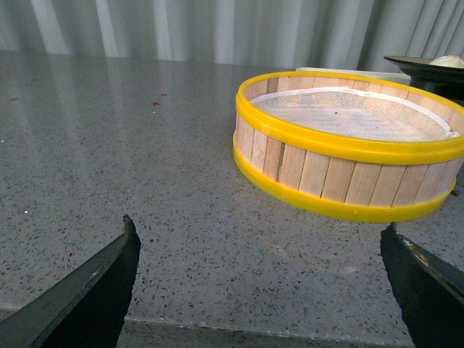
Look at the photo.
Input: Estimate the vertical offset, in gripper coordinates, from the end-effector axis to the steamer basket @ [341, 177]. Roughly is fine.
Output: 4 centimetres down
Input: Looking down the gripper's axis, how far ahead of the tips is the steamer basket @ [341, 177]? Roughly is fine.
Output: 11 centimetres
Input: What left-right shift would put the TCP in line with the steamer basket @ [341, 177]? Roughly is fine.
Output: 7 centimetres right
